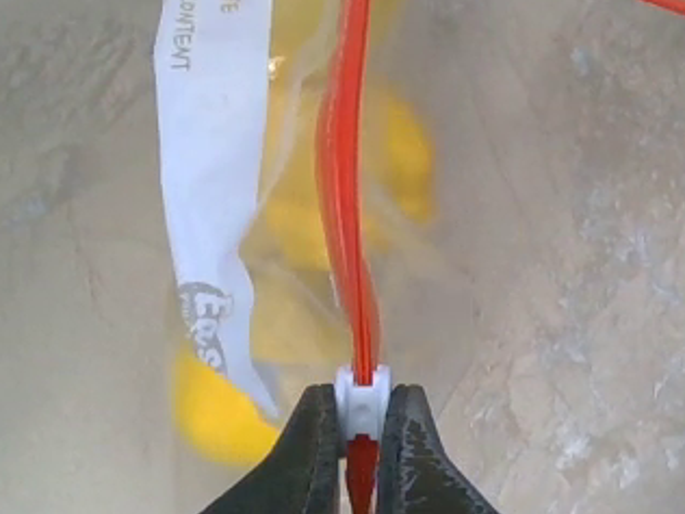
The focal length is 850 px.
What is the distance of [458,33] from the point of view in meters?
0.43

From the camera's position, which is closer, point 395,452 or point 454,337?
point 395,452

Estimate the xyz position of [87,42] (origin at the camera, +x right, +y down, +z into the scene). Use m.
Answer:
(-0.124, -0.105, 0.424)

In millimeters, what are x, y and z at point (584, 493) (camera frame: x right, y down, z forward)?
(117, 115, 400)

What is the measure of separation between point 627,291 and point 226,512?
359 millimetres

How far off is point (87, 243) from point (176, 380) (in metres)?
0.09

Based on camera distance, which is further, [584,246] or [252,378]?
[584,246]

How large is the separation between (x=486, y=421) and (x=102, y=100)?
24.2 cm

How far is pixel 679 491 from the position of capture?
401 mm

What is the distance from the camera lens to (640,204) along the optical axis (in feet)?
1.38

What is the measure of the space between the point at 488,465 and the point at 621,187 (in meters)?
0.15

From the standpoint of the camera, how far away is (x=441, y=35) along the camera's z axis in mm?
430

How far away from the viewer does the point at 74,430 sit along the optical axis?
0.40 metres

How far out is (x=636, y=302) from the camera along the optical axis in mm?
413

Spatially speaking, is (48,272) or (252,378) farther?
(48,272)

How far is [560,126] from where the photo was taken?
0.42 m

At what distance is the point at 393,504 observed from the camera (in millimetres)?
91
